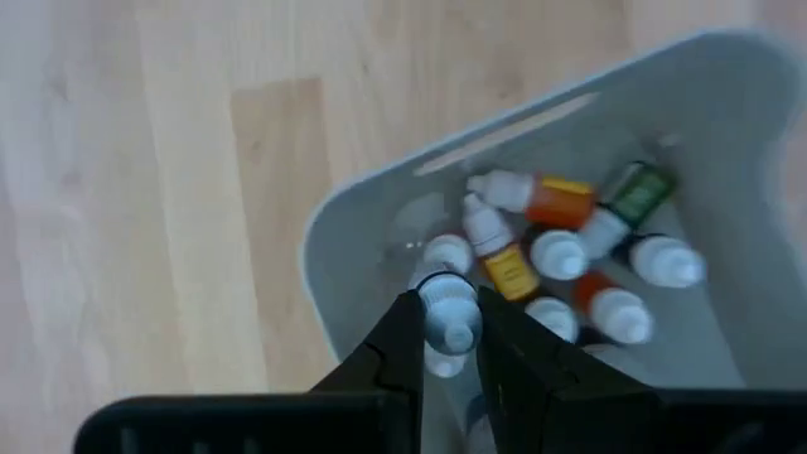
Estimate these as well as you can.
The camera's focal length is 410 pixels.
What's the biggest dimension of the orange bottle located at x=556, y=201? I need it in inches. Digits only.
1.8
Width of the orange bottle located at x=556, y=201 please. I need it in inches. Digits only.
0.6
